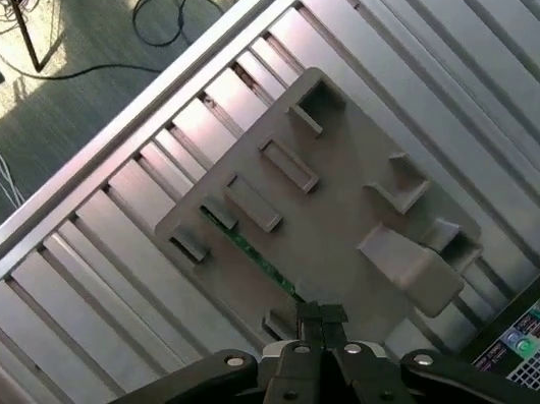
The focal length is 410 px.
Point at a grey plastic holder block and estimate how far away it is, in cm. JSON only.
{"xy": [328, 179], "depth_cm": 35.7}
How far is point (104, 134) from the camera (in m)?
0.358
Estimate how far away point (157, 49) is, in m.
1.179
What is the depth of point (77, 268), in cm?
35.9
